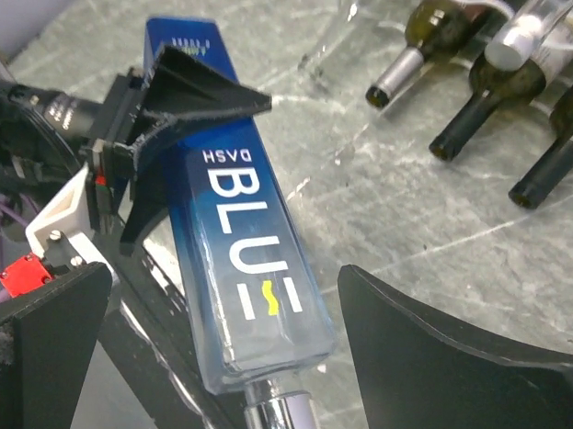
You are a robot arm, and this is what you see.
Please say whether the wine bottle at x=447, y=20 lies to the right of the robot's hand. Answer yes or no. yes
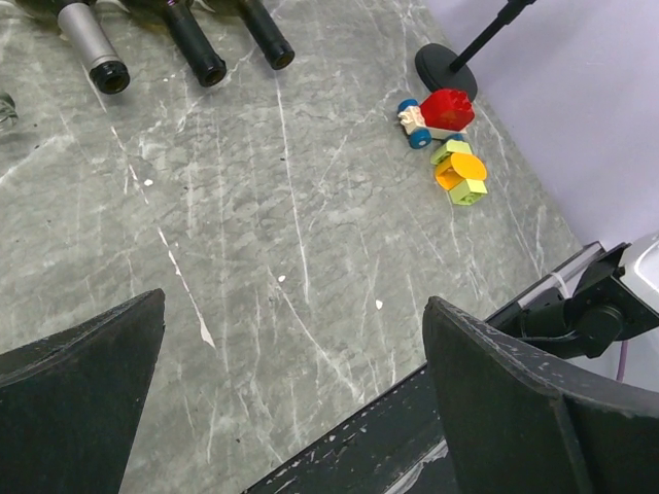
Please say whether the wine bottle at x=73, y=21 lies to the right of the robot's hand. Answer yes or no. no
